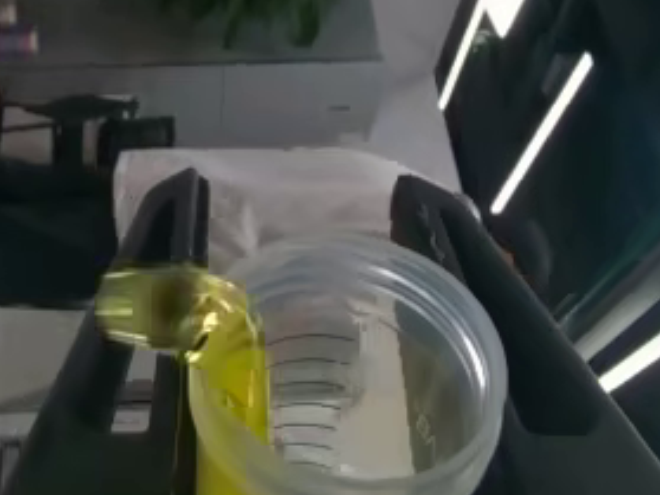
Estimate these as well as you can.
**So how far is the surface at x=431, y=148 from the surface at x=474, y=171?
A: 82 cm B: 167 cm C: 19 cm D: 40 cm**
A

**So how far is the surface at x=618, y=98 from the surface at x=656, y=10?
A: 67 cm B: 47 cm**
B

**So how far is the surface at x=370, y=121 from the surface at x=594, y=145?
A: 145 cm B: 241 cm**
A

**In this picture, how far from the camera is the surface at x=587, y=81?
A: 448 cm B: 241 cm**
A

**Report the depth value at the surface at x=618, y=98.
A: 428 cm B: 918 cm**
A

